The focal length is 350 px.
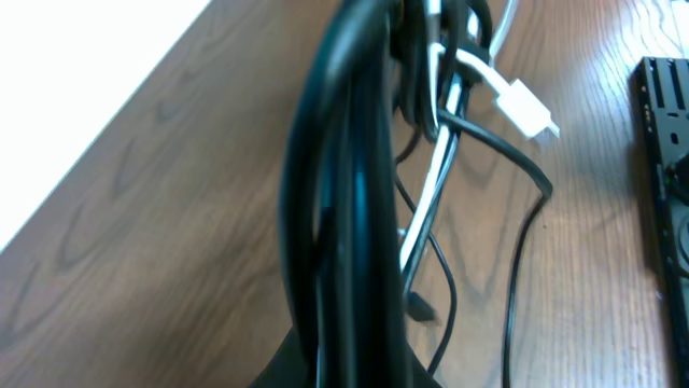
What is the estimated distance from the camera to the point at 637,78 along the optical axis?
1.486 ft

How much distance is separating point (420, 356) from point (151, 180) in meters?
0.41

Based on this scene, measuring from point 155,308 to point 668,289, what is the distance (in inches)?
20.00

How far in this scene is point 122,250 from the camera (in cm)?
42.2

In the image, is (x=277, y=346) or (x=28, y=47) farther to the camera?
(x=28, y=47)

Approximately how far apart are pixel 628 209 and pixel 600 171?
0.05 meters

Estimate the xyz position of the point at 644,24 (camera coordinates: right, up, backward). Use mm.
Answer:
(438, 251, -511)

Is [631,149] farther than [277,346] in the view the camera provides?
Yes

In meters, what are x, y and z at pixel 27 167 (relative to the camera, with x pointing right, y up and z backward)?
(-0.422, 0.035, -0.457)

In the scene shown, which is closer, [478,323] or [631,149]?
[478,323]

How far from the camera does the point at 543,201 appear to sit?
0.38m

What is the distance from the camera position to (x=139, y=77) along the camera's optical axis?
591mm

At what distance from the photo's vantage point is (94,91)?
52.2 cm

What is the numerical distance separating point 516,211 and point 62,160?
0.61 meters

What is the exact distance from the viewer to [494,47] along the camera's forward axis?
523 millimetres

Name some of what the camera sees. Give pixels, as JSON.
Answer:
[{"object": "small black plug", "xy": [419, 307]}, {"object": "white plug", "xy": [525, 108]}]

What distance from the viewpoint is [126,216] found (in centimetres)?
44.9

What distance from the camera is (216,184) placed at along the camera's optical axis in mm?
457
